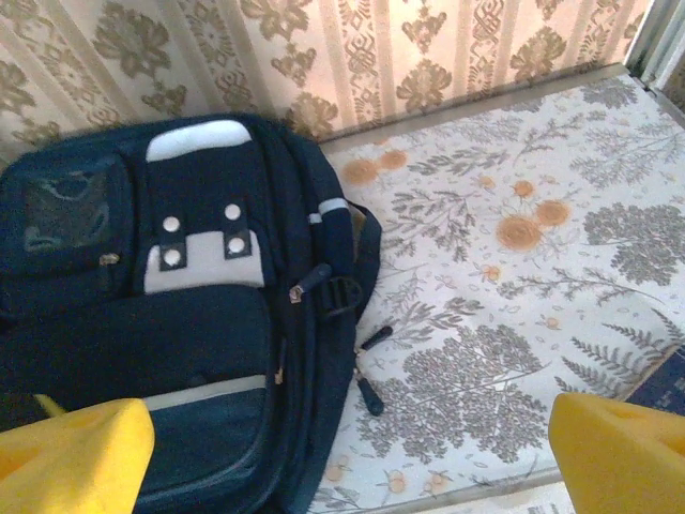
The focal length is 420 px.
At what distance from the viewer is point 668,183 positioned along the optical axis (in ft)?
1.33

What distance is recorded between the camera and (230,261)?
377 mm

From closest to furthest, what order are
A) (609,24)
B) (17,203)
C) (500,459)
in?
(500,459) < (17,203) < (609,24)

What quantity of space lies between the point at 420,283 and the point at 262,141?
0.701 ft

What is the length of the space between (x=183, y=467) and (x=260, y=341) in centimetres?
9.8

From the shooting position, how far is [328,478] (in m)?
0.32

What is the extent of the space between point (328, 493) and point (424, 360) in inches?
4.97

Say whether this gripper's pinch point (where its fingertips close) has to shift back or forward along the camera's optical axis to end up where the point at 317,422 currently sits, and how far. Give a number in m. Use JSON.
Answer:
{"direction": "forward", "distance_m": 0.200}

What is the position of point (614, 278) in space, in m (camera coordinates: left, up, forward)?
(-0.236, -0.019, 0.363)

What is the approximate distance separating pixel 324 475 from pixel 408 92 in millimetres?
419

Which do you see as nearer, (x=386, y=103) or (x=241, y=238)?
(x=241, y=238)

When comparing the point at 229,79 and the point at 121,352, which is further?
the point at 229,79

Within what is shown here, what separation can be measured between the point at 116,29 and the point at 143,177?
134 mm

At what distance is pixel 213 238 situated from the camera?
387 mm

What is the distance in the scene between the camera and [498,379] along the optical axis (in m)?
0.33

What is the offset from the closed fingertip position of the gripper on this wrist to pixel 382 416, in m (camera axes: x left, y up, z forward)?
(-0.028, -0.092, 0.240)

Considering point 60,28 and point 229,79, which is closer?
point 60,28

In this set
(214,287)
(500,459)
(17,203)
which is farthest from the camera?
(17,203)

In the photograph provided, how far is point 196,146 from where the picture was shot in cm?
42.3

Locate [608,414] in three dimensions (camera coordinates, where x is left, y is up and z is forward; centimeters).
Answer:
(-4.9, -2.9, 7.7)

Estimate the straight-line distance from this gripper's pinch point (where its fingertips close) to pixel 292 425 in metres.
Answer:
0.21

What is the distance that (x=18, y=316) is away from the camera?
0.36 m

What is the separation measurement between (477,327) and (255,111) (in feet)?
1.10

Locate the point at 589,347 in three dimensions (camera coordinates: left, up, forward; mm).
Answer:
(-198, -74, 336)

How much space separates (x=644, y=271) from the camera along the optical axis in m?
0.36

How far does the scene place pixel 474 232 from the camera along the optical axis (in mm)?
410

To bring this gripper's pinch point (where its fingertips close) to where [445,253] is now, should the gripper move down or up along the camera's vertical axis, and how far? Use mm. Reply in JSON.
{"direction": "up", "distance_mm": 39}
